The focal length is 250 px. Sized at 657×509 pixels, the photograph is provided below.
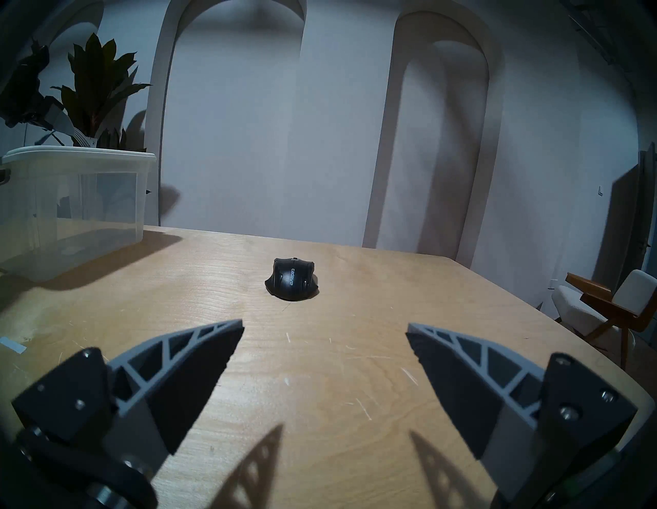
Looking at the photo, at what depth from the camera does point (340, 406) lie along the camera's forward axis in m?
0.173

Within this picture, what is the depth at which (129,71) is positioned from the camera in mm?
1100

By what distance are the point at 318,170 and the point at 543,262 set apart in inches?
73.61

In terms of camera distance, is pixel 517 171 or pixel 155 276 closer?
pixel 155 276

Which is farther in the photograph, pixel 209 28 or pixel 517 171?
pixel 517 171

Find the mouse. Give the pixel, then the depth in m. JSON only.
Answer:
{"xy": [292, 284], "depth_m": 0.326}

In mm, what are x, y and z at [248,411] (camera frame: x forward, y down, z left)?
(158, 107, 51)

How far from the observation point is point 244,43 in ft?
4.304

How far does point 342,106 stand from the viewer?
4.292 ft

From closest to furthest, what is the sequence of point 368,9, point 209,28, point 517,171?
1. point 368,9
2. point 209,28
3. point 517,171

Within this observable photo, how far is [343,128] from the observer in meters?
1.339

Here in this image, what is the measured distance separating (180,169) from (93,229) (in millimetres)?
1356

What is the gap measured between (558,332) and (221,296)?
0.478m

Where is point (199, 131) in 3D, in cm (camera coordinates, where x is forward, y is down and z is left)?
(142.1, -73.3, 75.9)

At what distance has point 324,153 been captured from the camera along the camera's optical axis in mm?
1363

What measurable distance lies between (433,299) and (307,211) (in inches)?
44.69

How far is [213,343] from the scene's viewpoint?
0.083m

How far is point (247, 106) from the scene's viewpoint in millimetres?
1416
